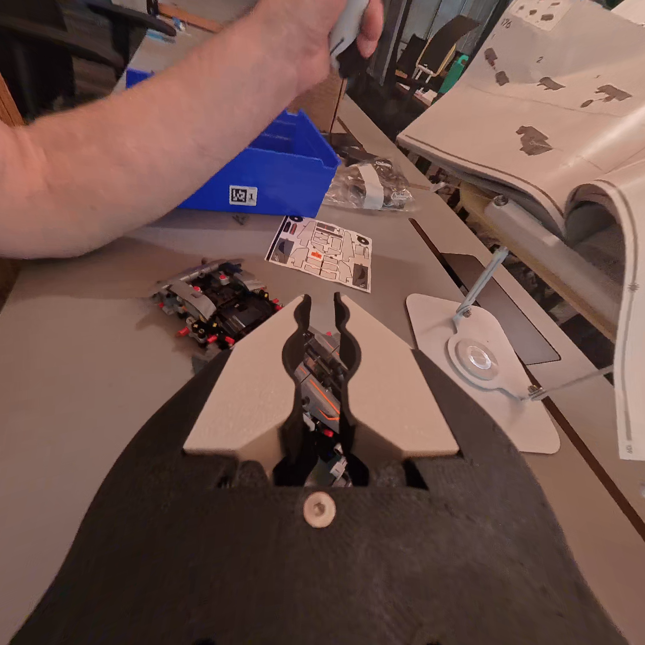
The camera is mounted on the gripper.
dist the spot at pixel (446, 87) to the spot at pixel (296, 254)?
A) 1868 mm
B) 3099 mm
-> B
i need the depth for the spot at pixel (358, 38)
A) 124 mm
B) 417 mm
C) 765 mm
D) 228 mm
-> D
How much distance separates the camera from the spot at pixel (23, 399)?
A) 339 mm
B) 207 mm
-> B
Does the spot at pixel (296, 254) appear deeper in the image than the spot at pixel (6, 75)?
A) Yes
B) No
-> B
